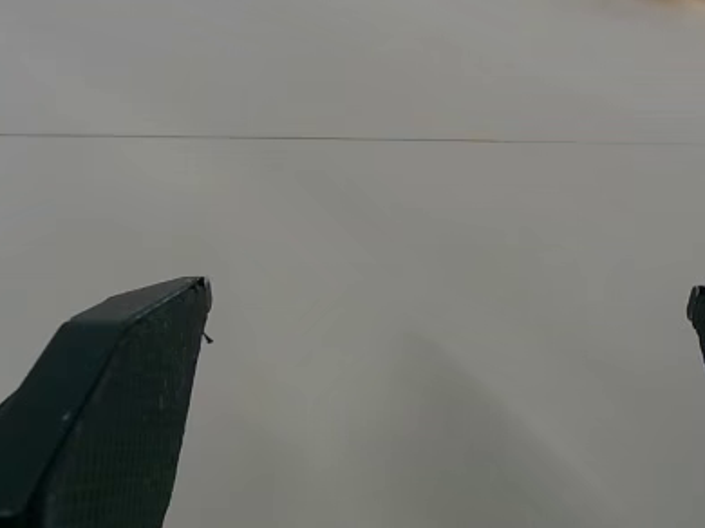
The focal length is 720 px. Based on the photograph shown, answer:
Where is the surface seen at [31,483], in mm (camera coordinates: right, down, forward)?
(-26, 18, 59)

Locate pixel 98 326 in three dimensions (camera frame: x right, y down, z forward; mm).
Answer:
(-27, 7, 76)

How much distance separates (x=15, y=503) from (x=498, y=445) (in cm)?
11.2

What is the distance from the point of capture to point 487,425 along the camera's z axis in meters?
0.157

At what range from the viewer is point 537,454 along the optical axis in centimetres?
14.7

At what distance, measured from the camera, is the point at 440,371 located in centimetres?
17.2

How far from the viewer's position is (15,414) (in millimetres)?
66

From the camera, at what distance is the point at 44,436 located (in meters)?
0.063

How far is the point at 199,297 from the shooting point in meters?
0.102

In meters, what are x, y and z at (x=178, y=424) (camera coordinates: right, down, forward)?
(-0.022, 0.020, 0.091)

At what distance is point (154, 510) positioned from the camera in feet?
0.264

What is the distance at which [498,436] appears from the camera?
0.503ft

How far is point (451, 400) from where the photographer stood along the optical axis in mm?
164
